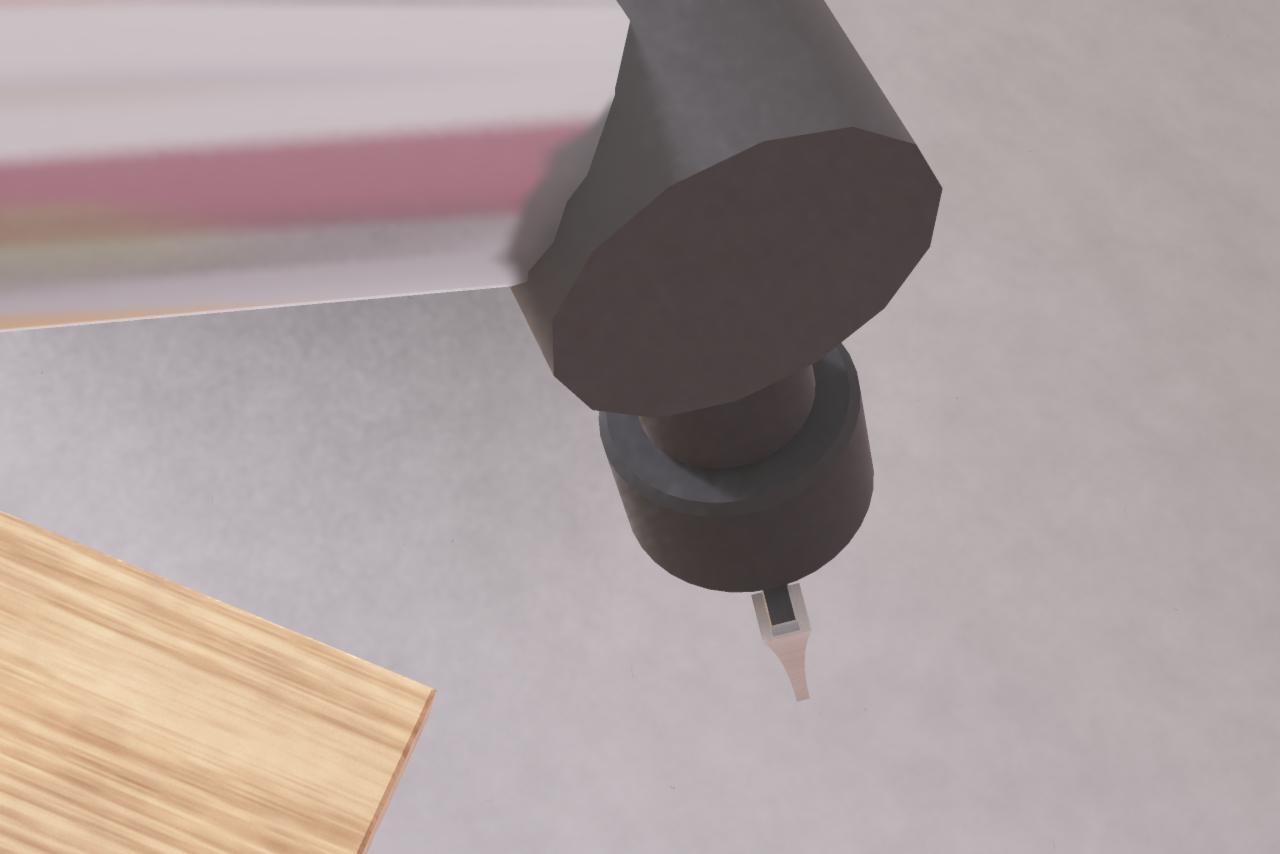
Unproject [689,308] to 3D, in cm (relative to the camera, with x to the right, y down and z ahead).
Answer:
(1.2, -2.8, 52.1)

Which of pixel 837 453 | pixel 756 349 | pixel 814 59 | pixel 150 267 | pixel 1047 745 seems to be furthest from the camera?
pixel 1047 745

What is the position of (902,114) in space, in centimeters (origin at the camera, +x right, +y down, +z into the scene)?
(28.1, -33.4, 237.1)

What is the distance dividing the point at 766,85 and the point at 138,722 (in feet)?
1.56

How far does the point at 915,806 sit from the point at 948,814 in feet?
0.10

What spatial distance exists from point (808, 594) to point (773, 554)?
131.5 centimetres

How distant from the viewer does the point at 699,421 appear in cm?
61.2

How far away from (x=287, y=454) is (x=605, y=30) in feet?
4.76

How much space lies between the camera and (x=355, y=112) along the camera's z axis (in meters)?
0.45

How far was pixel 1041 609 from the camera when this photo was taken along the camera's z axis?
2.00m

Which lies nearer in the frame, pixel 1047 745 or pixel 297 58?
pixel 297 58

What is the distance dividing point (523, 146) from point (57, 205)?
10.7 cm

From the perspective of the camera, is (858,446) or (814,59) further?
(858,446)

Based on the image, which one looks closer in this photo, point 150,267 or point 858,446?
point 150,267

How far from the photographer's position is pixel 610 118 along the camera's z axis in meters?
0.49

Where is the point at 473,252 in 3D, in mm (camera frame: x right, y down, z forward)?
(-37, -38, 488)

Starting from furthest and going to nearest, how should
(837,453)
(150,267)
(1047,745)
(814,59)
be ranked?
(1047,745), (837,453), (814,59), (150,267)

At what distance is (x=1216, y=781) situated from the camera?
1.93 m

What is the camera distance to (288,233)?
1.488ft

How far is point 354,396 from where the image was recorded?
1.97 meters

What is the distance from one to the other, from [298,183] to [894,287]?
6.63 inches

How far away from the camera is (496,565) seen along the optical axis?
6.213ft

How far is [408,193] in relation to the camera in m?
0.47
